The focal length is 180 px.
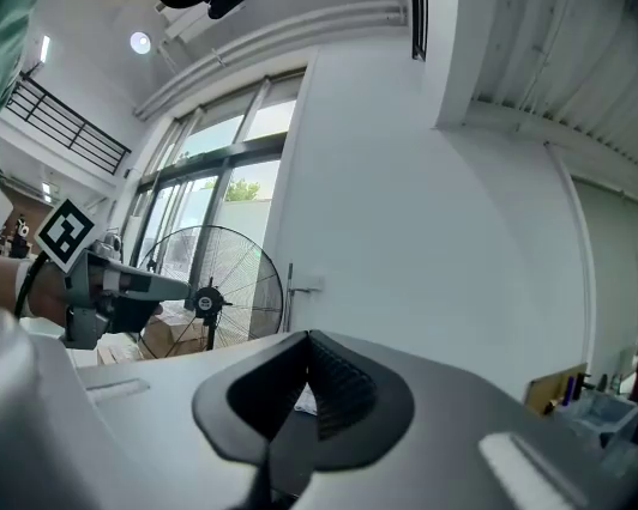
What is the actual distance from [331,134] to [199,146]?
7.564 feet

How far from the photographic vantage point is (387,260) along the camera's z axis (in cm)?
93.7

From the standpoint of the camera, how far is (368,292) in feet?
3.046

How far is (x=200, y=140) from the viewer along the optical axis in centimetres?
224.3

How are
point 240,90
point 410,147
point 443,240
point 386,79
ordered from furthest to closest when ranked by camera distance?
1. point 240,90
2. point 386,79
3. point 410,147
4. point 443,240

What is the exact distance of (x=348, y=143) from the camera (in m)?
1.153

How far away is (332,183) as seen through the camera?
111.3cm

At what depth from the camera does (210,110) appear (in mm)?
2490

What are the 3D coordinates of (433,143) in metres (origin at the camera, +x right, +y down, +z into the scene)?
(0.788, -0.745, 0.992)

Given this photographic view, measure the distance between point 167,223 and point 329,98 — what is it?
2414 mm

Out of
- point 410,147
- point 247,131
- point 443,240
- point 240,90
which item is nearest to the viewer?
point 443,240

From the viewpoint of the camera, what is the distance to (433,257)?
0.876m

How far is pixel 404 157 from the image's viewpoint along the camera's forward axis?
40.38 inches

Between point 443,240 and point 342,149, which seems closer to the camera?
point 443,240

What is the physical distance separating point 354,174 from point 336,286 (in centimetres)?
71.1

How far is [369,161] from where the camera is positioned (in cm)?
108.1

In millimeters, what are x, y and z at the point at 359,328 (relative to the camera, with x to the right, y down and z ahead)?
(208, 381, 901)

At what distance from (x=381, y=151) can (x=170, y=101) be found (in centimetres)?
448.0

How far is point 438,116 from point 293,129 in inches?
44.01

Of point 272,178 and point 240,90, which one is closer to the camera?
point 272,178

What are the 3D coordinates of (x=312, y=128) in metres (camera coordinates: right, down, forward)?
(-0.046, -1.016, 1.266)

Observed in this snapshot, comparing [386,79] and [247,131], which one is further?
[247,131]

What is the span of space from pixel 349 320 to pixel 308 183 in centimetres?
88.2
